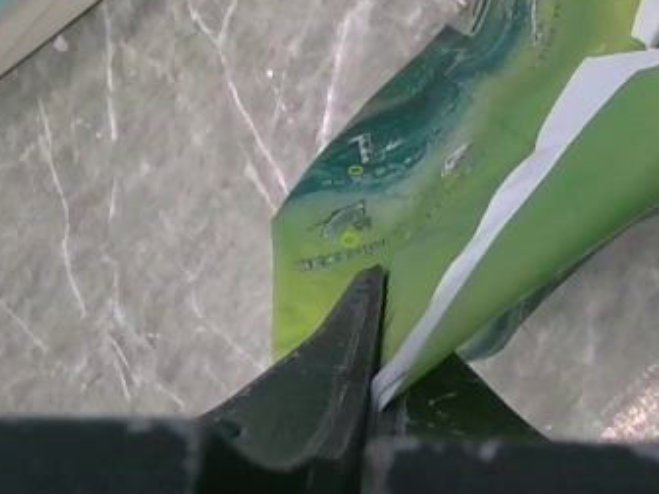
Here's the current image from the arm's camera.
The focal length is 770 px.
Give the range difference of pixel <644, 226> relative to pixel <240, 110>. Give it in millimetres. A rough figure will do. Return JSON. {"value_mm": -67}
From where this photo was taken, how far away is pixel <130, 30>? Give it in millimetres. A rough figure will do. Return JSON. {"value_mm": 458}
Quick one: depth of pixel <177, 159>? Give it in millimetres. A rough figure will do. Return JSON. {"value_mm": 450}
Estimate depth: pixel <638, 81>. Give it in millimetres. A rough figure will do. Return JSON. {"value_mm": 105}
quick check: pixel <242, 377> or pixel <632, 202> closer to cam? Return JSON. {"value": "pixel <632, 202>"}
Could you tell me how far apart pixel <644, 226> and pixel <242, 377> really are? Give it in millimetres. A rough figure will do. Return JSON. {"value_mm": 232}
